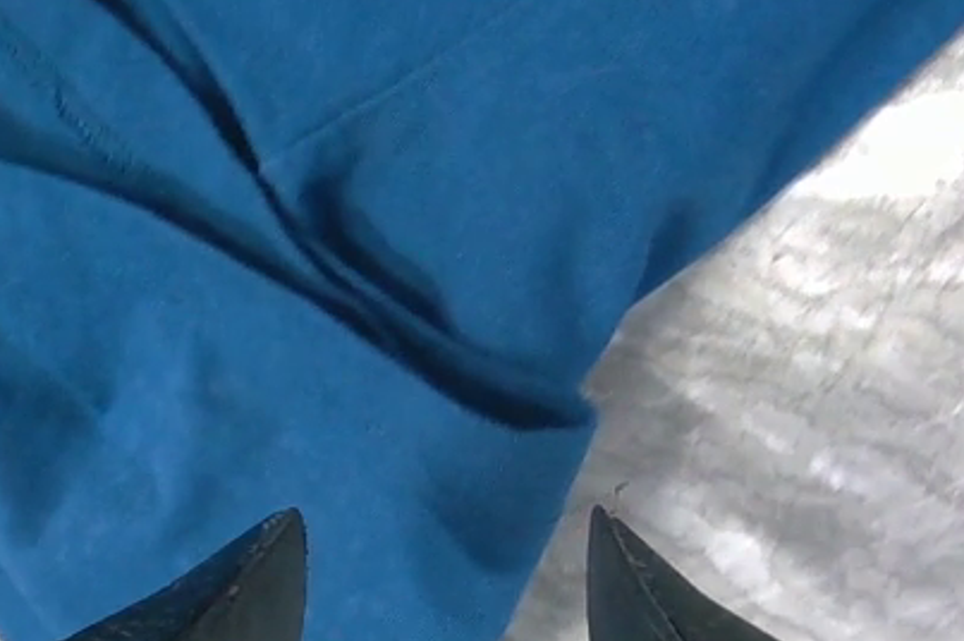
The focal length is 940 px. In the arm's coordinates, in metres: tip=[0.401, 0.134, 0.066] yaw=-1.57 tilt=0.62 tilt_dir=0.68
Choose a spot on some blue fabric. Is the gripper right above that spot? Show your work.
Blue fabric: at (178, 194)
Spot straight below the gripper: (489, 486)
Error right in the image: about -0.068 m
Error up in the image: about 0.044 m
Image right, in the arm's axes = (cos(yaw), sin(yaw)) = (cos(-1.57), sin(-1.57)) = (0.001, -1.000)
Image up, in the arm's axes = (-sin(yaw), cos(yaw)) = (1.000, 0.001)
Move = error right * image right + error up * image up = -0.068 * (0.001, -1.000) + 0.044 * (1.000, 0.001) = (0.044, 0.068) m
Target = tip + move = (0.401, 0.134) + (0.044, 0.068) = (0.445, 0.202) m
Distance to move = sqrt(0.044^2 + 0.068^2) = 0.081 m
Lined up (within 0.02 m)? 0.081 >= 0.02, so no
